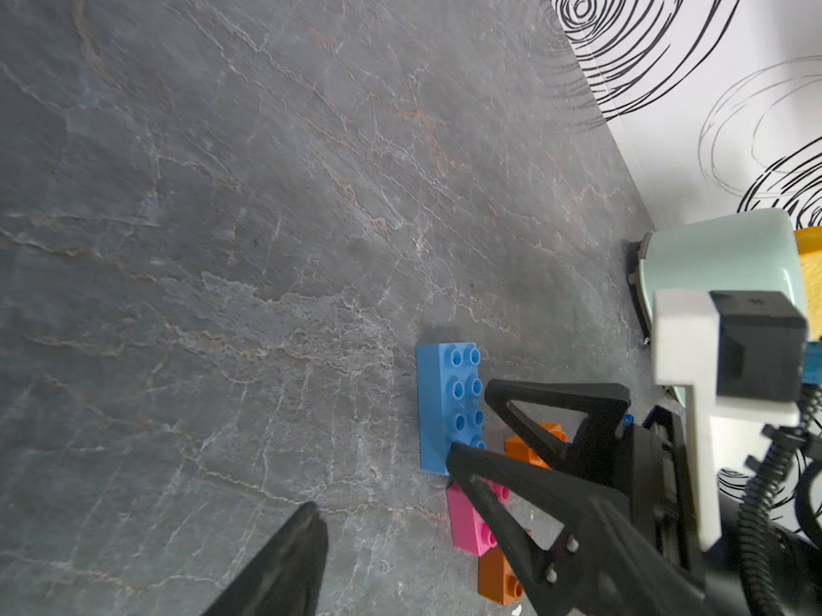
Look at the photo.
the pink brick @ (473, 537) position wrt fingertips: 1 cm to the right / 12 cm down / 7 cm forward
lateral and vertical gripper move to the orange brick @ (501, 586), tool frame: 3 cm to the right / 16 cm down
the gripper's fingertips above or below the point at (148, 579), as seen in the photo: above
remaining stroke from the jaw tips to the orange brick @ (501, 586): 7 cm
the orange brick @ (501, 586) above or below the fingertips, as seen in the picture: below
